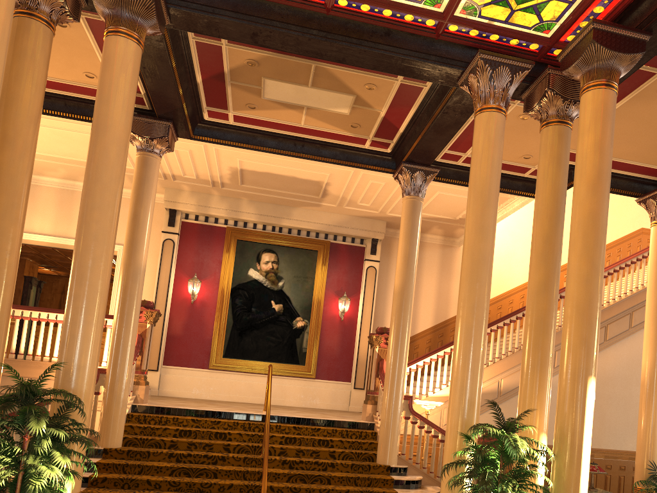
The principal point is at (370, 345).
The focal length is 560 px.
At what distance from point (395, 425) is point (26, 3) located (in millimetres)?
6974

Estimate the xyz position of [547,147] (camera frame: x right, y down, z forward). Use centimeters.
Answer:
(198, -227, 641)

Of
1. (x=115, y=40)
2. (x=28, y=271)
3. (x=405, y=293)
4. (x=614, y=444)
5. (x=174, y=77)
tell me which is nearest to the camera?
(x=115, y=40)

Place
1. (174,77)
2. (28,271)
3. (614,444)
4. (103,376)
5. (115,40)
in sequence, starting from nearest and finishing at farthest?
1. (115,40)
2. (174,77)
3. (103,376)
4. (614,444)
5. (28,271)

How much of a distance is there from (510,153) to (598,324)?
4.82 metres

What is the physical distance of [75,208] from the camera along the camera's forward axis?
13.0 meters

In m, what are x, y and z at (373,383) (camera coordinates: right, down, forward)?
(0.02, 0.70, 10.32)

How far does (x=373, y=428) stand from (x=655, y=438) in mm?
4719

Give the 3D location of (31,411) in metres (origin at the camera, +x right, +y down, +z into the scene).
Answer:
(-2.62, 0.51, 4.30)

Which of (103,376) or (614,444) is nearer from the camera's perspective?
(103,376)

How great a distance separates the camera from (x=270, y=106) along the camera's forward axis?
8.38m

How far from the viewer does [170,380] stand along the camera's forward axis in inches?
513

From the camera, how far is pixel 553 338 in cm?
625

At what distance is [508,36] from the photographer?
6.16 metres

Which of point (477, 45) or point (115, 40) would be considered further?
point (477, 45)

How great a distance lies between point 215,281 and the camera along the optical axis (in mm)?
13383

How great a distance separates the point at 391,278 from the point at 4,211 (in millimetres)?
10184

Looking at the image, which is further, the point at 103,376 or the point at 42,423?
the point at 103,376

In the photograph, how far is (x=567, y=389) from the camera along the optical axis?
541 cm

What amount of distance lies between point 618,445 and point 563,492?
6970 mm

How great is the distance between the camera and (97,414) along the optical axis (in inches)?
372

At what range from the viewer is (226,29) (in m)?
6.11

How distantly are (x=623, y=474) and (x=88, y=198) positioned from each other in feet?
35.4
